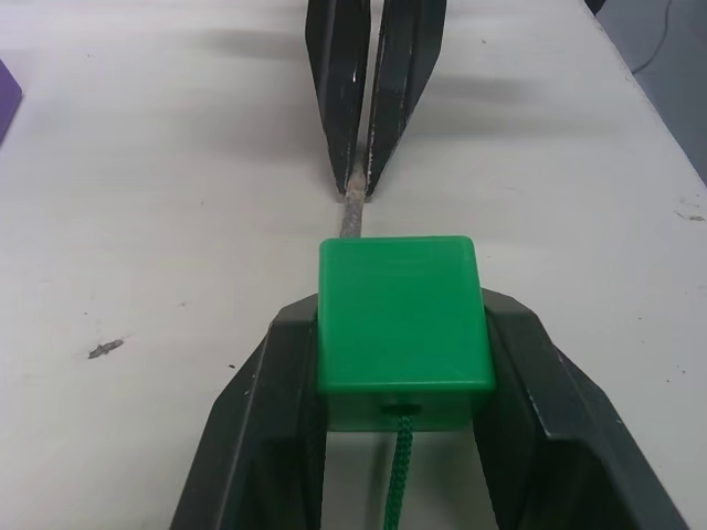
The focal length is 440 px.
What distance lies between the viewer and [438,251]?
0.261ft

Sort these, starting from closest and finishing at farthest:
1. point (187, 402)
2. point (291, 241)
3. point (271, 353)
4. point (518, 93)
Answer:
point (271, 353), point (187, 402), point (291, 241), point (518, 93)

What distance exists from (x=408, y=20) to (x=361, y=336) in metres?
0.080

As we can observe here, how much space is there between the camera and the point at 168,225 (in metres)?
0.114

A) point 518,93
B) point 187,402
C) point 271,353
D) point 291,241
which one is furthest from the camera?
point 518,93

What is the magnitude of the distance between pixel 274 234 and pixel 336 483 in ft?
0.198

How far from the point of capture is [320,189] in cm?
12.1

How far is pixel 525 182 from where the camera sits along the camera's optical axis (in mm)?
126

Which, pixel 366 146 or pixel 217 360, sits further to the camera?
pixel 366 146

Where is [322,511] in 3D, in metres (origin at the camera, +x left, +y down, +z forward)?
(0.006, 0.045, 0.078)

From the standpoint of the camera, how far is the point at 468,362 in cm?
6.9

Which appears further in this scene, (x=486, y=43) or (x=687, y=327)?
(x=486, y=43)

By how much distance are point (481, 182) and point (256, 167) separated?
0.065 metres

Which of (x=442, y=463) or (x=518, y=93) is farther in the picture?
(x=518, y=93)

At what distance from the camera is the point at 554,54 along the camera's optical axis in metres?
0.166

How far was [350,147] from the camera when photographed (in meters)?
0.110

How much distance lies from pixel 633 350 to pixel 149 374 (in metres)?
0.107

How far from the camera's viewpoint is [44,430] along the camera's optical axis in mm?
86

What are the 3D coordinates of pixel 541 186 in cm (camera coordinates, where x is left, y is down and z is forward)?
(-5.5, -2.3, 12.6)

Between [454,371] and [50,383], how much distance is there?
8.3cm

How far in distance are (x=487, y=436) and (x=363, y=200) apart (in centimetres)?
6.9

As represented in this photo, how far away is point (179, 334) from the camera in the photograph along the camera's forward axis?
9.7 cm

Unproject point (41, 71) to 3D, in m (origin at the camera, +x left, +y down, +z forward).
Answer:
(0.111, -0.069, 0.154)
